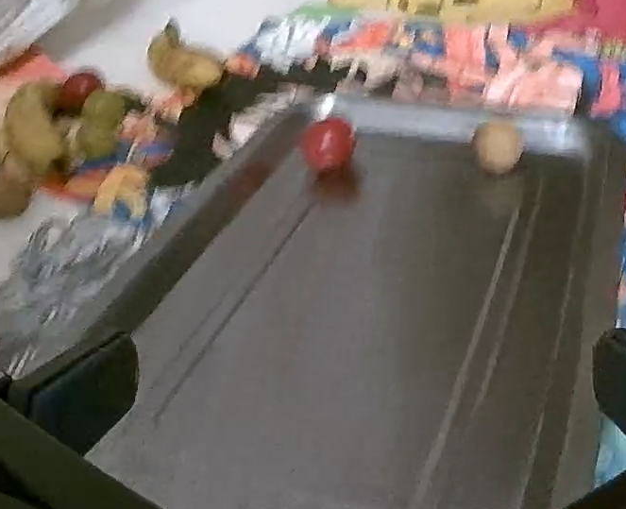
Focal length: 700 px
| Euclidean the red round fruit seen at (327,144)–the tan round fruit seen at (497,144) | 8.9 centimetres |
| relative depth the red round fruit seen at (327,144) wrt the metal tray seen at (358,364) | 10.0 centimetres |
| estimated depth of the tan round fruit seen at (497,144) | 34.8 centimetres |
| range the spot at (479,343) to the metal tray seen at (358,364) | 4.8 centimetres |
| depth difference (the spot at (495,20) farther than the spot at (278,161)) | 13.9 centimetres |
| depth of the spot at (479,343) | 27.0 centimetres |
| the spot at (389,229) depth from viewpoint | 33.4 centimetres |
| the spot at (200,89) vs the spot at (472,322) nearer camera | the spot at (472,322) |
